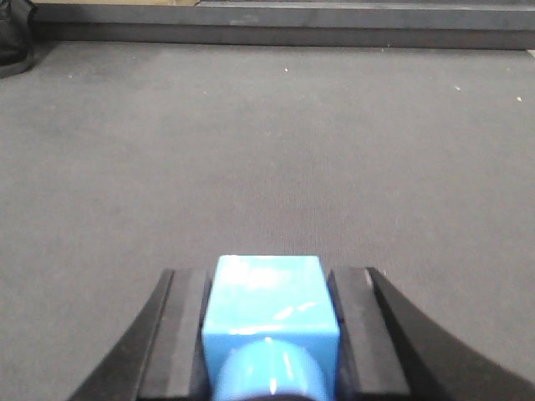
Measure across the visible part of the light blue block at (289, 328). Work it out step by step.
Real size ≈ 2.9 cm
Opposite edges: (203, 328), (338, 328)
Apparent size = 338 - 203 = 135 px
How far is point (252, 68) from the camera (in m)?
0.780
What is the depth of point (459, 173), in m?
0.531
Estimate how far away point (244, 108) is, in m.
0.670
